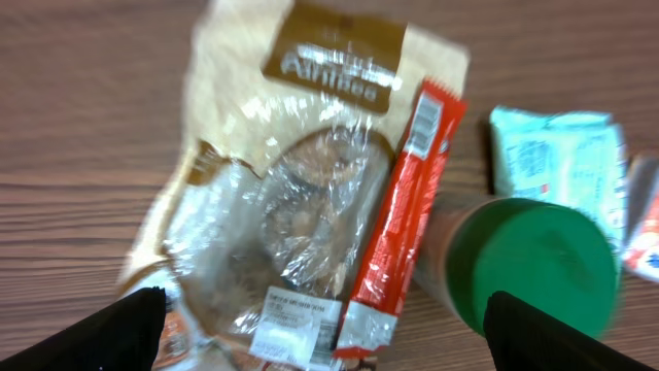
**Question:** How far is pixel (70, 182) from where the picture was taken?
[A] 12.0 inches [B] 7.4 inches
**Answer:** B

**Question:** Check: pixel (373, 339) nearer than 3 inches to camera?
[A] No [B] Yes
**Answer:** A

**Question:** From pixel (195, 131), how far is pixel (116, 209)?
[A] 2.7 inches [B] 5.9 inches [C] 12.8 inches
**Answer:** A

